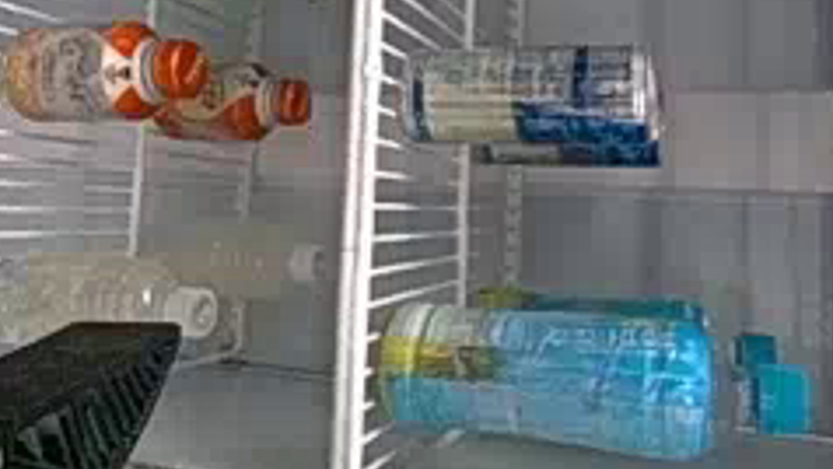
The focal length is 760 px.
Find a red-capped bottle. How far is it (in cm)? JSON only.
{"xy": [92, 75], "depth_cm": 46.8}
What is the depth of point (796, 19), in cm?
65.1
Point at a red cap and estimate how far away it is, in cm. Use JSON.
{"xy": [292, 96], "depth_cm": 61.2}
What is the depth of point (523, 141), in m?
0.403
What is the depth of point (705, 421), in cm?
34.6
